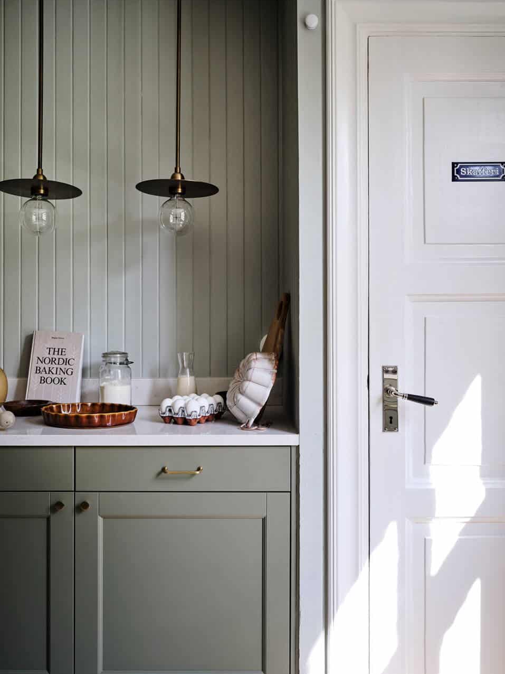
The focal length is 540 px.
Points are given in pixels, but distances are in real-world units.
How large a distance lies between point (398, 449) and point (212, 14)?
1799 mm

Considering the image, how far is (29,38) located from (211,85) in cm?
77

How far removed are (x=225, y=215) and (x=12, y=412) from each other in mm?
1095

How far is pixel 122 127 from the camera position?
6.95ft

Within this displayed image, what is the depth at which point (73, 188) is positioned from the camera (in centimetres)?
179

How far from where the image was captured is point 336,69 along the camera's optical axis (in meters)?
1.59

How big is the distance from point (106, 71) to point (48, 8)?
1.17 feet

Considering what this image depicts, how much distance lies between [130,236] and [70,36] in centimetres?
84

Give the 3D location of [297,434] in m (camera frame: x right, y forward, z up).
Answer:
(0.14, 1.64, -0.30)

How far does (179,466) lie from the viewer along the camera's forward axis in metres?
1.63

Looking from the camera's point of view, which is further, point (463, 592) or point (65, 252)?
point (65, 252)

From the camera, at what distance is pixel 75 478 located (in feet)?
5.34

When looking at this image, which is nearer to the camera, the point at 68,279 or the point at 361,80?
the point at 361,80

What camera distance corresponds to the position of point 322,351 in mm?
1641

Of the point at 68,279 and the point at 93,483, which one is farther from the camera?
the point at 68,279

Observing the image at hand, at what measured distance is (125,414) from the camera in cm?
176

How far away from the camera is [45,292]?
7.03 feet

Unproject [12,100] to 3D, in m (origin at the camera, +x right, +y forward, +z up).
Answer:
(-0.97, 2.12, 0.96)

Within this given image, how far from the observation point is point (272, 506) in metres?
1.64

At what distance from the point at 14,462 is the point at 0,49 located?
165 cm

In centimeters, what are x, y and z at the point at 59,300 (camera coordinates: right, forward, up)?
(-78, 214, 15)
